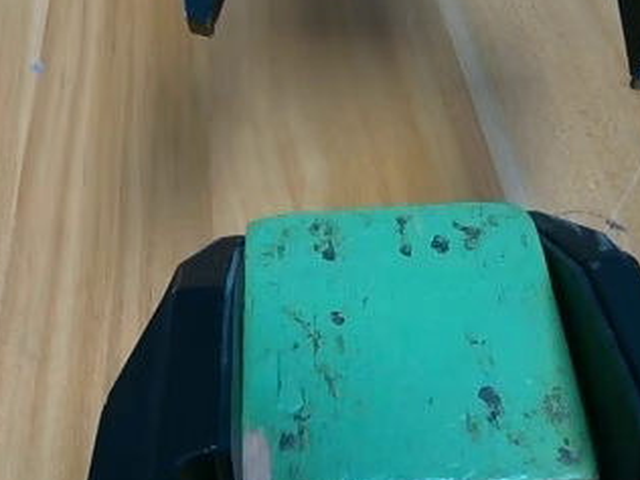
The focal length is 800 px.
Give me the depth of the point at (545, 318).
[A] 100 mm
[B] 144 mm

A

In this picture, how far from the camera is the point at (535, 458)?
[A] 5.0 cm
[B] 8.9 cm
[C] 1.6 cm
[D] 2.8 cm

B

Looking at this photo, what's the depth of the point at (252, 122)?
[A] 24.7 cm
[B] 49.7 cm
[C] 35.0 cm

A

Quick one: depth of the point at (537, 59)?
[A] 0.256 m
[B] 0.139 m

A

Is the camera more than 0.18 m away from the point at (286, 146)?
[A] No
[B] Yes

B

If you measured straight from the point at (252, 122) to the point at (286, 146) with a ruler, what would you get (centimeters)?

1.5 cm.

